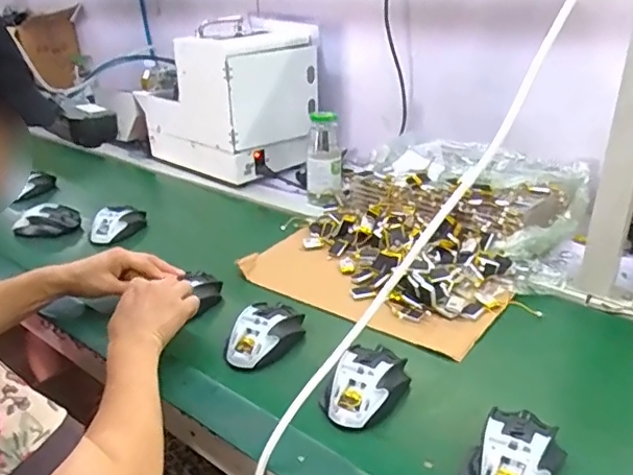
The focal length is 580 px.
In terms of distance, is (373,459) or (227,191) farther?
(227,191)

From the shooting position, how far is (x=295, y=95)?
112.2 centimetres

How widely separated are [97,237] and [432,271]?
0.552 metres

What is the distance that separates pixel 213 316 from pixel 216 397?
0.172 metres

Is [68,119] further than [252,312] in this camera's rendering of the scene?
No

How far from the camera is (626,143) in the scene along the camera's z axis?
670 millimetres

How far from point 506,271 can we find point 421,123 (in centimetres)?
44.5

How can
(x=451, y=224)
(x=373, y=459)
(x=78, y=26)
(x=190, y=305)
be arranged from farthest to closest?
(x=78, y=26), (x=451, y=224), (x=190, y=305), (x=373, y=459)

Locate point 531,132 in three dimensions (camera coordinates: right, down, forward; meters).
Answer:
(0.411, -0.201, 1.130)

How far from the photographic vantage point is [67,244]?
99.1cm

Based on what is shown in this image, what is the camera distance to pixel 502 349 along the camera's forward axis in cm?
75.7

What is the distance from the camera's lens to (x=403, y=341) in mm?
685

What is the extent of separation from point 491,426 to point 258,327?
28.2 cm

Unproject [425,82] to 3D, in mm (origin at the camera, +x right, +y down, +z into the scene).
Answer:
(203, -286, 1093)

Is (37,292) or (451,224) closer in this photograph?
(37,292)

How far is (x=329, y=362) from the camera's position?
516 mm

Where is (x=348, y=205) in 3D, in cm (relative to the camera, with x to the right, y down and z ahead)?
(5.6, -5.6, 100.8)

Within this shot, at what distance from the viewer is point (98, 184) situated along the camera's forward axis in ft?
4.520

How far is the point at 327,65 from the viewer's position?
1198 mm

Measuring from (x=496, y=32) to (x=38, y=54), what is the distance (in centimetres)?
123.5

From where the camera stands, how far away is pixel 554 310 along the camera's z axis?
0.763 metres

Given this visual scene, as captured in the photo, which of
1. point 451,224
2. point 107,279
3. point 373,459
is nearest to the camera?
point 373,459

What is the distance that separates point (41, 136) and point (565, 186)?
3.908 ft
